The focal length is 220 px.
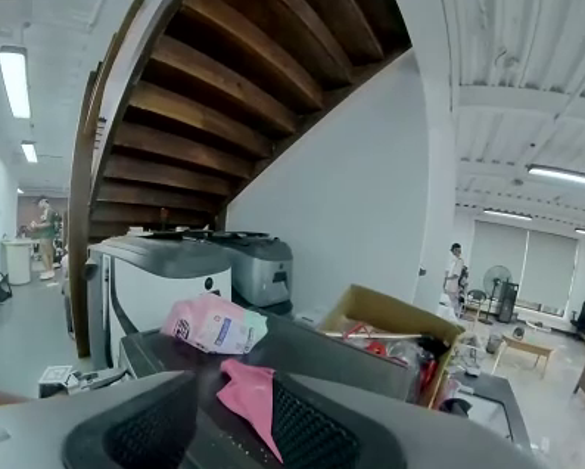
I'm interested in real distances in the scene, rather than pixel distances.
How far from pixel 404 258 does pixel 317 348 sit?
997 mm

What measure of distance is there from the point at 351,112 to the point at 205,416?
5.727ft

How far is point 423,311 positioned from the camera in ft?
3.04

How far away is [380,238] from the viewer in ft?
4.63

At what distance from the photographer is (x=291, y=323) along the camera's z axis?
28.30 inches

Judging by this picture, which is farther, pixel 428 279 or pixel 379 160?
pixel 428 279

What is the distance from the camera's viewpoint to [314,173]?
1.63m

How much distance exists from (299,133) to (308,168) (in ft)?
0.93

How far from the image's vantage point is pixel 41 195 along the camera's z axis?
2729mm

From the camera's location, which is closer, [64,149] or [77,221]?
[77,221]

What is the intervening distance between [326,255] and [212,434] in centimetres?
139.5

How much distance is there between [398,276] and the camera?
135.2cm

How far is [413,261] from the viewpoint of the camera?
4.338ft

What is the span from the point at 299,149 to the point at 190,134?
79.3 cm

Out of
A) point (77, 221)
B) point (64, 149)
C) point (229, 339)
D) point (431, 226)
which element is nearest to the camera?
point (229, 339)

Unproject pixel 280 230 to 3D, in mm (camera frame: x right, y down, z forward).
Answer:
(-90, -30, 1777)

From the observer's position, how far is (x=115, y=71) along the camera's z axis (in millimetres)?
908

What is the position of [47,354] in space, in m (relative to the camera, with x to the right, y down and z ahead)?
(-1.965, 0.957, 0.953)

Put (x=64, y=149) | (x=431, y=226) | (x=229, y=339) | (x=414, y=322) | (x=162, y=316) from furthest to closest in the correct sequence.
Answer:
(x=64, y=149) → (x=431, y=226) → (x=414, y=322) → (x=162, y=316) → (x=229, y=339)

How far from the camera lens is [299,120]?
1654mm

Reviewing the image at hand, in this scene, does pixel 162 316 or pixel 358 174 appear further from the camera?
pixel 358 174

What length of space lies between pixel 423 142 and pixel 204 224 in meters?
1.98

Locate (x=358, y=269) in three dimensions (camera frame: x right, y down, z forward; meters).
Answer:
(0.436, 0.217, 1.470)
